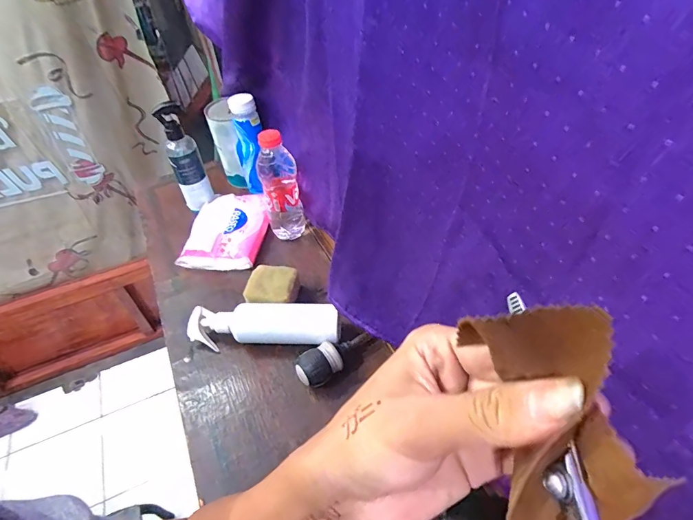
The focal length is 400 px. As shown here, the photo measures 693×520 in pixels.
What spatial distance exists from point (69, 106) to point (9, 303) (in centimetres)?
73.1

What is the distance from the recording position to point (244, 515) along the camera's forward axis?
247 mm

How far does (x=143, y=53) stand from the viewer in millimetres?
1190

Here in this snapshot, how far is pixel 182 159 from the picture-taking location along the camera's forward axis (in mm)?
644

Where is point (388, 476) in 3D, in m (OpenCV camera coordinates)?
(0.017, 0.086, 0.158)

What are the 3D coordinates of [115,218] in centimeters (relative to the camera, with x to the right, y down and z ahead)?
(-78.8, -14.2, 135.6)

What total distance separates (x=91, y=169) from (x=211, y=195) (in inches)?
29.56

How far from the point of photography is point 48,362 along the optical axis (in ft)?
5.194

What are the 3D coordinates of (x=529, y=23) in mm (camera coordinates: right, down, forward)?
(77, -100, 169)

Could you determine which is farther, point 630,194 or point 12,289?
point 12,289

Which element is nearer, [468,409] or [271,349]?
[468,409]

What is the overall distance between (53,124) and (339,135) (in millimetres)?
1105

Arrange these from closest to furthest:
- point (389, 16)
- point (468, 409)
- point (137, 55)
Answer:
point (468, 409), point (389, 16), point (137, 55)

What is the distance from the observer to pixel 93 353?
5.343ft

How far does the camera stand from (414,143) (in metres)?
0.300

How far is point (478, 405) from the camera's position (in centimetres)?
14.5

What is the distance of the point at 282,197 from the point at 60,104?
915 mm

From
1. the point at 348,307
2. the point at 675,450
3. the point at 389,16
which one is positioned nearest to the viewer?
the point at 675,450

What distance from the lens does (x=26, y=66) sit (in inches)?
41.91

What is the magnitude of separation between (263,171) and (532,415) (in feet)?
1.721

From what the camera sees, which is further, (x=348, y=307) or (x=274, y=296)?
(x=274, y=296)

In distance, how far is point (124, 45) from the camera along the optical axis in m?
1.134

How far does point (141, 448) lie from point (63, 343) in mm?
515
